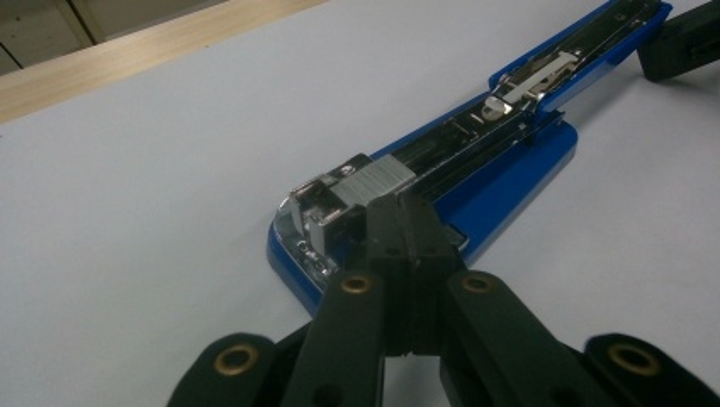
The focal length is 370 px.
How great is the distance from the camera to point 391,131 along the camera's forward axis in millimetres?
173

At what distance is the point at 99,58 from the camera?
258mm

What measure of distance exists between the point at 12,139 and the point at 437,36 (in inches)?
9.07

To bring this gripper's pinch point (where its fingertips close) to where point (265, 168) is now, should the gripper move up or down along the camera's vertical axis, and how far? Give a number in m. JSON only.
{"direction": "up", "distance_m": 0.023}

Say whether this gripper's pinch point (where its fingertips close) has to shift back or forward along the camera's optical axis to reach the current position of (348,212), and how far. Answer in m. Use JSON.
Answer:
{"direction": "back", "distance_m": 0.025}

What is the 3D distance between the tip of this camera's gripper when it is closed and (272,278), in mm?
45

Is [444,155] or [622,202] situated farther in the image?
[622,202]

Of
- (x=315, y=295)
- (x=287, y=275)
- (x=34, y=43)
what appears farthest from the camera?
(x=34, y=43)

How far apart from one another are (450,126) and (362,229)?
0.057m

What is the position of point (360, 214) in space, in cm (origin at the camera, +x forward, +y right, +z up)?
(8.9, 0.0, -0.3)

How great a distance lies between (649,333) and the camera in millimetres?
112

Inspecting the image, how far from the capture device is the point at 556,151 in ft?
0.491

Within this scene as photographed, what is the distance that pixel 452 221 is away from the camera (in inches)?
4.54

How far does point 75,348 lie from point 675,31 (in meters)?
0.276

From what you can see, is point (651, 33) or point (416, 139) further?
point (651, 33)

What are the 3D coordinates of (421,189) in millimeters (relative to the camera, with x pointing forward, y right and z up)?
(100, 17, 4)

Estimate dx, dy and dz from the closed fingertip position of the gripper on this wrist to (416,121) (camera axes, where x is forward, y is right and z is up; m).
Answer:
(0.064, 0.018, 0.047)

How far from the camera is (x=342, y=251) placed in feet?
0.305

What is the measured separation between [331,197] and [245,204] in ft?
0.224

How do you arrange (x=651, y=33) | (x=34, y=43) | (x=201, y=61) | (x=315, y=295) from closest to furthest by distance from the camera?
(x=315, y=295) → (x=651, y=33) → (x=201, y=61) → (x=34, y=43)

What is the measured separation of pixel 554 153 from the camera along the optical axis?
0.489 feet

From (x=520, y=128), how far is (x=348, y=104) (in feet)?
0.278

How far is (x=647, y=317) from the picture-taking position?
0.379 feet

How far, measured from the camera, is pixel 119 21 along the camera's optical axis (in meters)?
1.109

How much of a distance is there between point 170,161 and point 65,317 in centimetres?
7.1

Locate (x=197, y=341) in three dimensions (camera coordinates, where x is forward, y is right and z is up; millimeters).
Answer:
(112, -50, -42)

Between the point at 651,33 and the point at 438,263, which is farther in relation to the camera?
the point at 651,33
